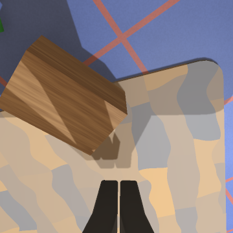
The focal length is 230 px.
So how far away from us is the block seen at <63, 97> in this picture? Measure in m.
0.090 m
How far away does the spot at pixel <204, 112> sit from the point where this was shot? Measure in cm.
12.1 cm
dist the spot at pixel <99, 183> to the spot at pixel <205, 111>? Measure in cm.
7.8 cm
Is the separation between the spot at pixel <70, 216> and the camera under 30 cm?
yes
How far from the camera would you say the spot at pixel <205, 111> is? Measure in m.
0.120 m
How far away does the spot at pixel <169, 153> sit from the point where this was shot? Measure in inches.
5.3 in
